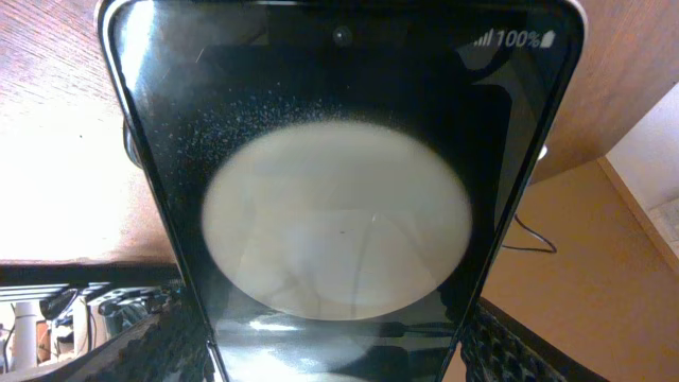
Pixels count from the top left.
1. How far is it from the fingertips to the phone at (337, 120)? Roughly is fine. Reply in plain English.
The Euclidean distance from the gripper fingertips to the phone at (337, 120) is 58 millimeters.
